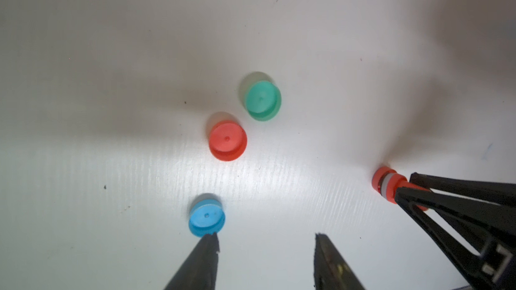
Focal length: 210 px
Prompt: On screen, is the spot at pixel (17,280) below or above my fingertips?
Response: below

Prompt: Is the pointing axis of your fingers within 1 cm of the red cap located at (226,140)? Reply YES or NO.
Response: NO

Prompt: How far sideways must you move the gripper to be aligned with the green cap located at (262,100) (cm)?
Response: left by 0.2 cm

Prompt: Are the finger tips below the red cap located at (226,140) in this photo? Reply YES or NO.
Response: YES

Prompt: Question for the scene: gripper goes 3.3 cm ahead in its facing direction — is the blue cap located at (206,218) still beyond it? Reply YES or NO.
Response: YES

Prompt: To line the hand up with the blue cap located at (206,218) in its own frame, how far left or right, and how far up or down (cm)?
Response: left by 4.4 cm, then down by 4.1 cm

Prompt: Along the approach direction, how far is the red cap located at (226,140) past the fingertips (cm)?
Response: 6.6 cm

